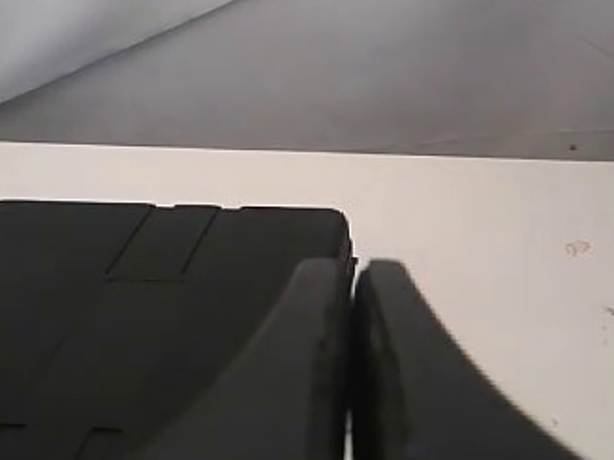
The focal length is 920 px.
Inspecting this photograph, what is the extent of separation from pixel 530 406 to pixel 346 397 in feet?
1.220

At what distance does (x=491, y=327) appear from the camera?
1.682ft

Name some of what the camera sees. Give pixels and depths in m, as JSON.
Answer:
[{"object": "case", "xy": [79, 325], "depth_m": 0.438}]

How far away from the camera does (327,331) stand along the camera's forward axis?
0.097 metres

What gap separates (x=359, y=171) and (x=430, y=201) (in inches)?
2.79

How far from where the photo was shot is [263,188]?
0.674 meters

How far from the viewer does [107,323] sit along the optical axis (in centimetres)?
43.8

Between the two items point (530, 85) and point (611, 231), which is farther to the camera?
point (530, 85)

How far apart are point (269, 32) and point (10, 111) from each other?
30.7cm

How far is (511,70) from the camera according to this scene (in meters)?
0.928

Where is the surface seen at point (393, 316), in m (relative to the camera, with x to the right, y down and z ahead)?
(0.009, 0.009, 0.100)

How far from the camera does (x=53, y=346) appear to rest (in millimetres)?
425

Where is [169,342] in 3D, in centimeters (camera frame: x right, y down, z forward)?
(-6.0, 4.9, 42.2)

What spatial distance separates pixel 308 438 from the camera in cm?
7.6

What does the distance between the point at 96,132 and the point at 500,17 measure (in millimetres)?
455

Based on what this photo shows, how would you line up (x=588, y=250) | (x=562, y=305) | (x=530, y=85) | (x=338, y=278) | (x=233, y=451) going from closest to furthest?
1. (x=233, y=451)
2. (x=338, y=278)
3. (x=562, y=305)
4. (x=588, y=250)
5. (x=530, y=85)

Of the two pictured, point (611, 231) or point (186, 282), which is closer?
point (186, 282)

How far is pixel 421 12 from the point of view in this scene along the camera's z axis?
907 mm
